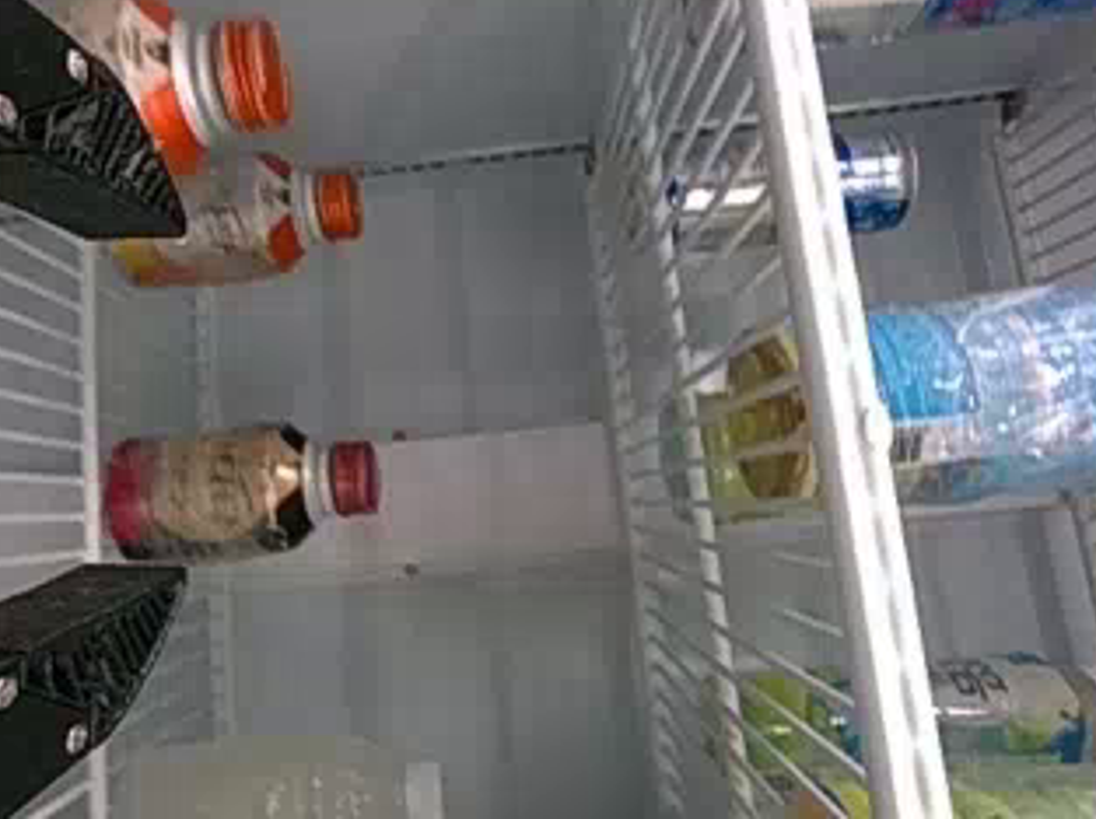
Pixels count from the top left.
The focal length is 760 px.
Give an estimate of the overall length of the red-capped bottle @ (218, 495). In cm, please. Reply in plain English.

It measures roughly 12.9 cm.

I'm wondering whether the red-capped bottle @ (218, 495) is less wide than 10 cm.

Yes

